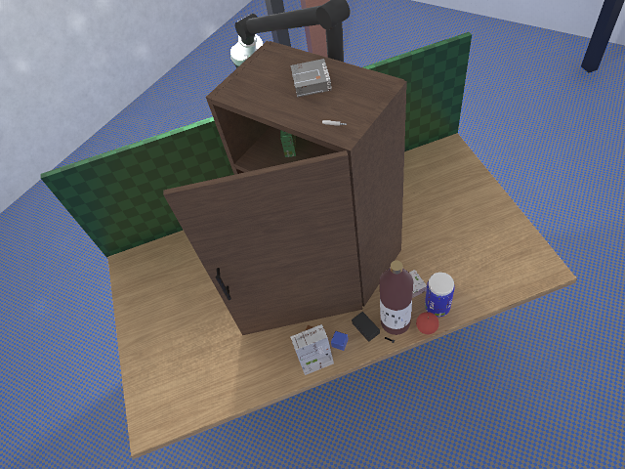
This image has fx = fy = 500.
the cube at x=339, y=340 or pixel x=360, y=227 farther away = cube at x=339, y=340
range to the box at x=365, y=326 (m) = 1.46
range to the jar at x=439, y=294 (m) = 1.37
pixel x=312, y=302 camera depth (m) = 1.43
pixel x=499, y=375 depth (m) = 2.15
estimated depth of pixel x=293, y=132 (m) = 1.06
